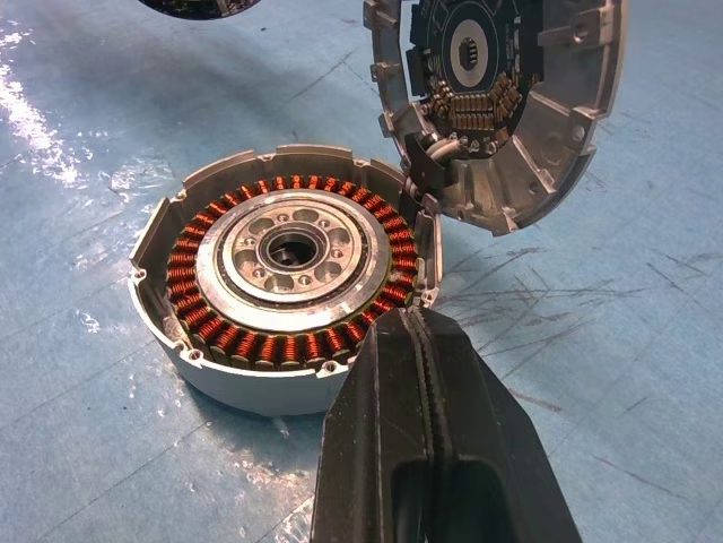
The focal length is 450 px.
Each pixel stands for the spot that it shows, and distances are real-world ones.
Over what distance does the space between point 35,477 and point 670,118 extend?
318 mm

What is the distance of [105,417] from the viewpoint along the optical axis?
13.8 cm

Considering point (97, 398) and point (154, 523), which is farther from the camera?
point (97, 398)

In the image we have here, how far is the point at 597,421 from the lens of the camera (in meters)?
0.138

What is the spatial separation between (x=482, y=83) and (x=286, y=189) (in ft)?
0.261

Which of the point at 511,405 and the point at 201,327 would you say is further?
the point at 201,327

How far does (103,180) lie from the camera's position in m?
0.209

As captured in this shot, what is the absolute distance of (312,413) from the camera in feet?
0.456

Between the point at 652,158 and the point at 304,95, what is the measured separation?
0.602ft

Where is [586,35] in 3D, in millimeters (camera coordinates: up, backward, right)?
(42, -80, 42)

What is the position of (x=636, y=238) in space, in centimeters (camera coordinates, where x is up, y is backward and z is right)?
(1.4, -18.5, 11.8)

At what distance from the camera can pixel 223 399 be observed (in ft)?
0.416

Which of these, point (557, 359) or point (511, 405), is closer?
point (511, 405)

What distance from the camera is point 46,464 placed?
0.423 feet

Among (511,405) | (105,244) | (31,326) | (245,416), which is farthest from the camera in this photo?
(105,244)

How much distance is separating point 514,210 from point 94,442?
137mm

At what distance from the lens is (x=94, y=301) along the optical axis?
0.166m

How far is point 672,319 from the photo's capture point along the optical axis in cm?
16.1

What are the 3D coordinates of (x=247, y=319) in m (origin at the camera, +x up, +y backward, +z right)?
(-0.014, -0.129, -0.031)

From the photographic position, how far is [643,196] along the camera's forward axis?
0.201m

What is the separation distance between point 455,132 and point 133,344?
0.418 ft

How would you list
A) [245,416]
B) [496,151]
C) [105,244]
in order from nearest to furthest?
[496,151], [245,416], [105,244]

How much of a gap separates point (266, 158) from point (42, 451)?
120 millimetres
